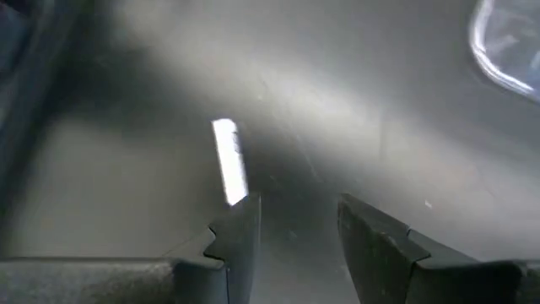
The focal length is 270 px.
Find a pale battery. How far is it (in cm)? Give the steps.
Location: (228, 160)
Edges: (218, 163), (242, 159)
Span in pixels = sqrt((242 - 218)**2 + (163 - 159)**2) = 24 px
Physical span ~ 1.4 cm
Distance from the camera = focal length * physical span / span in pixels = 270 * 1.4 / 24 = 15.8 cm
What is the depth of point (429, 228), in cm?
14.9
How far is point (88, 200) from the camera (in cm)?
15.4
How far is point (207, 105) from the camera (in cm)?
15.0
